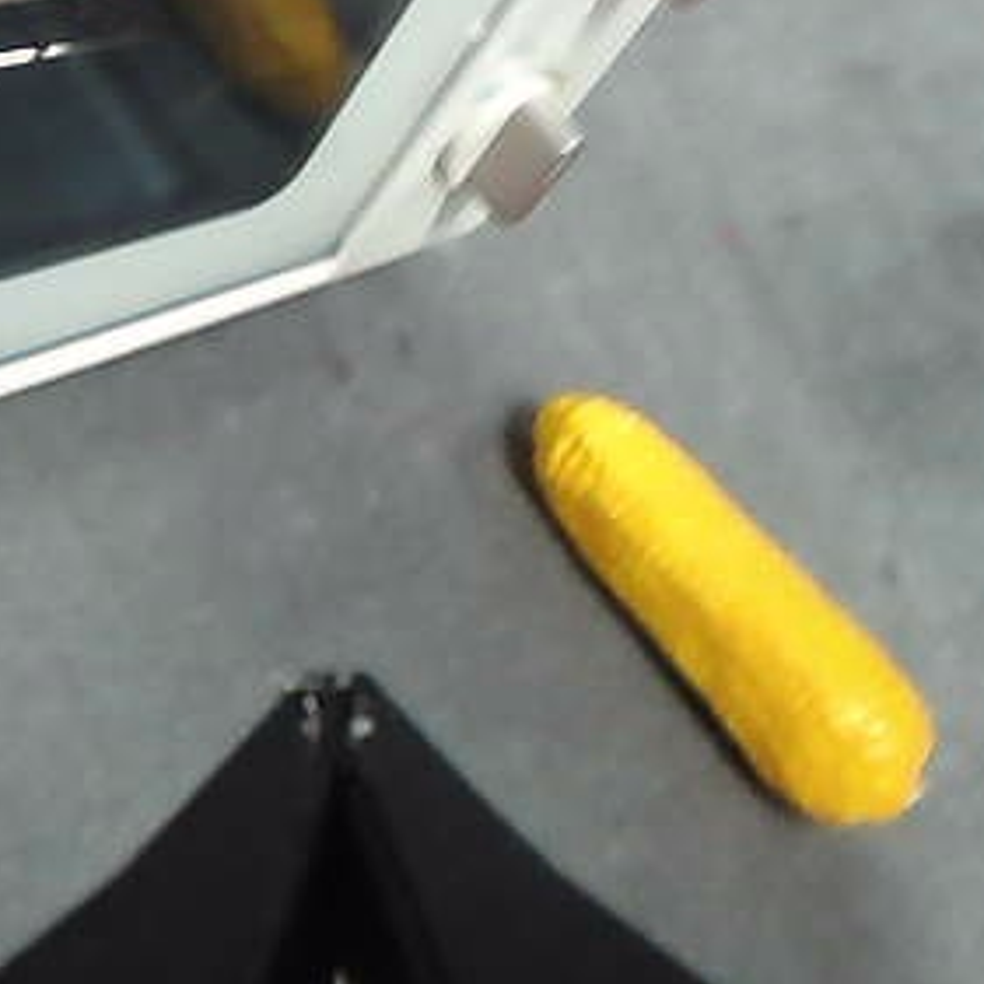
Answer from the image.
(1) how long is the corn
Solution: 5.4 in.
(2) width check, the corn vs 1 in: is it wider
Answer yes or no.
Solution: Yes.
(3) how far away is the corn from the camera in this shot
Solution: 15.8 in.
